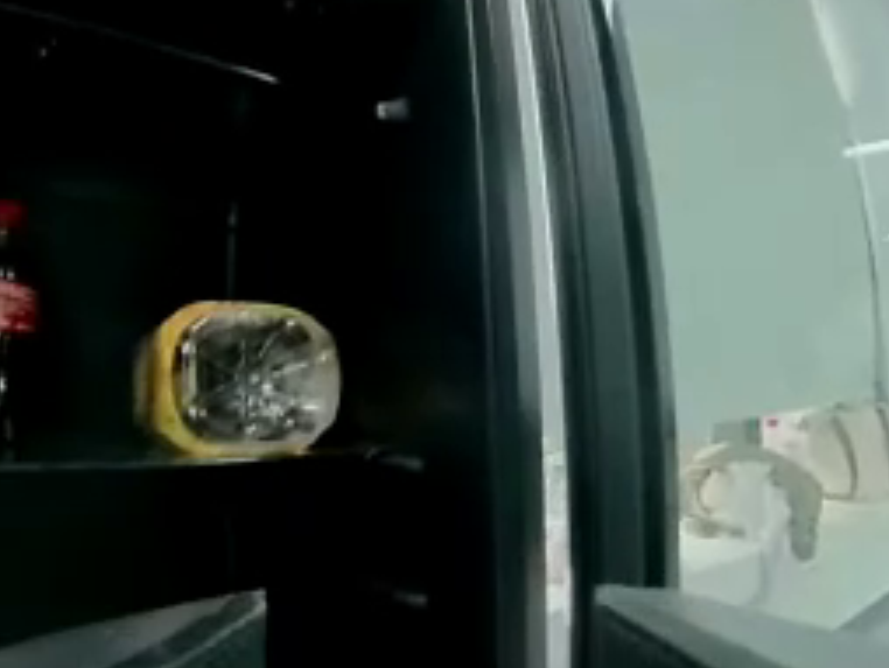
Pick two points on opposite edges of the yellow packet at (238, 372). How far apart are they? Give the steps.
Real size ≈ 8.8 cm
Opposite edges: (238, 302), (238, 459)
Size in pixels = 459 − 302 = 157 px
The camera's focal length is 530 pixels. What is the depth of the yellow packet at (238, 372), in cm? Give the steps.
Depth = focal length × real size / size in pixels = 530 × 8.8 / 157 = 29.7 cm
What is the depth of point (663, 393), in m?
0.207
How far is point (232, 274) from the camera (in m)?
0.461
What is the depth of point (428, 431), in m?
0.265
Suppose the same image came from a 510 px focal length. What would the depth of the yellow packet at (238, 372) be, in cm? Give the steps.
Depth = focal length × real size / size in pixels = 510 × 8.8 / 157 = 28.6 cm
